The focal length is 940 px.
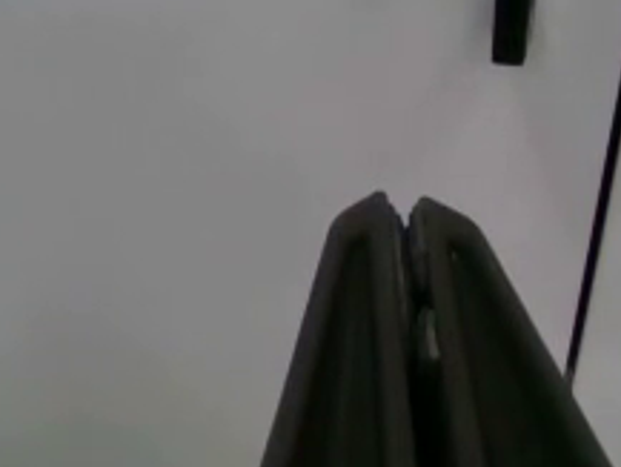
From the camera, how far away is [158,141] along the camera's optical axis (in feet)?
1.20

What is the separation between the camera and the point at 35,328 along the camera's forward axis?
46.5 cm

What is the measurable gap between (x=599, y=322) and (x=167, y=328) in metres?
0.20

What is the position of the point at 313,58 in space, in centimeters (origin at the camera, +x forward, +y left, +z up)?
(31.5, -0.1, 5.8)

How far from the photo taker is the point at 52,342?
46.7 centimetres

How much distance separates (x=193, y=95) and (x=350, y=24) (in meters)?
0.07

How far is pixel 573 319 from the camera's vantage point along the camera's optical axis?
34.4cm

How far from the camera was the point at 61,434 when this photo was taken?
51.8cm

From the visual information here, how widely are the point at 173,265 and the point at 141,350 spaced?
6.5 cm

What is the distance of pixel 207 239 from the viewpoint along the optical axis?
390 mm

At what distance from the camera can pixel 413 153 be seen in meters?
0.32

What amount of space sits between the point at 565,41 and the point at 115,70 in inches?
6.49

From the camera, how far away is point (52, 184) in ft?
1.31

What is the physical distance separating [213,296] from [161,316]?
0.03 meters

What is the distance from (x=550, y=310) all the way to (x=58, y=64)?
0.679 ft

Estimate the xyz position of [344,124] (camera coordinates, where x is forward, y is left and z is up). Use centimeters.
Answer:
(32.7, -1.2, 3.7)

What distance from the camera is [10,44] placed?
0.36 m

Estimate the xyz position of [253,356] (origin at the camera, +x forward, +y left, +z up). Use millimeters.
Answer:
(429, 26, -57)
